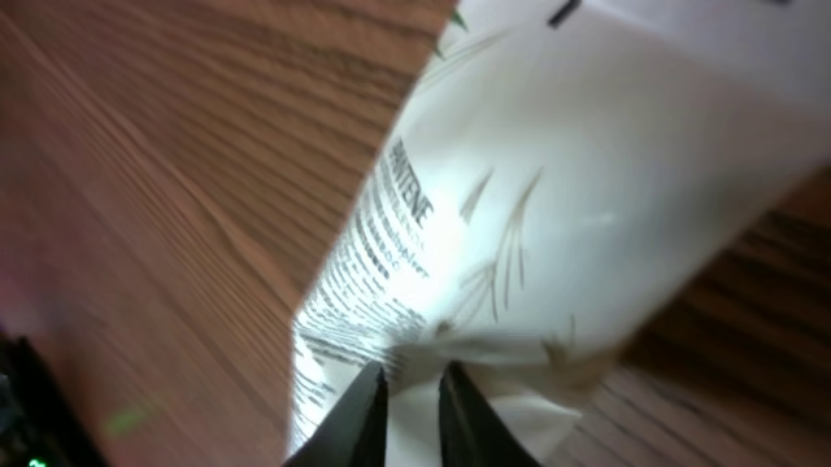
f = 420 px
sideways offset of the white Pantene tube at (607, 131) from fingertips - Right: 3 cm.
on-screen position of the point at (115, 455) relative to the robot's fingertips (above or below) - Below.
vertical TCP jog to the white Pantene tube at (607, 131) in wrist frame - Up: 6 cm.
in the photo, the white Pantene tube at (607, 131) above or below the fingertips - Above.
